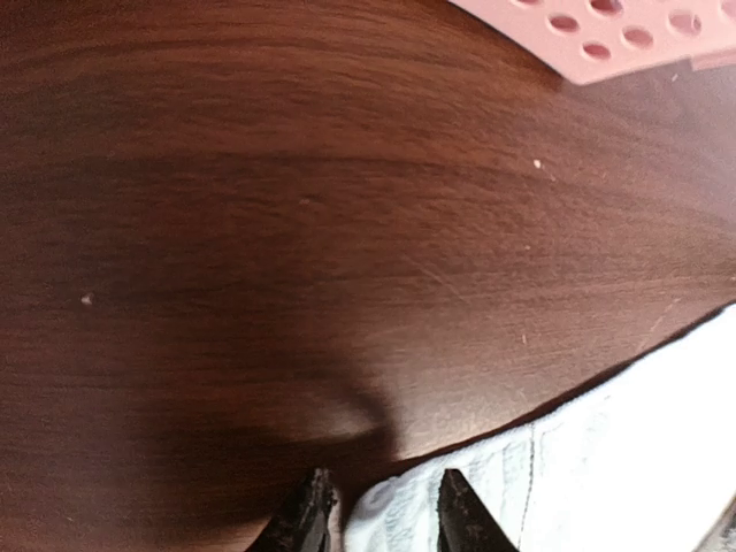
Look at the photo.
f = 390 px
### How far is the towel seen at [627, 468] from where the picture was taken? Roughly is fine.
15 cm

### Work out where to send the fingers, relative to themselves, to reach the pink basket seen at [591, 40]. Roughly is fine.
Right 6 cm; up 12 cm; forward 4 cm

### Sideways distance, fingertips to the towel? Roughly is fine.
Right 12 cm

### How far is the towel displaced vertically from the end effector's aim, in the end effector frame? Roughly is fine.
Down 6 cm

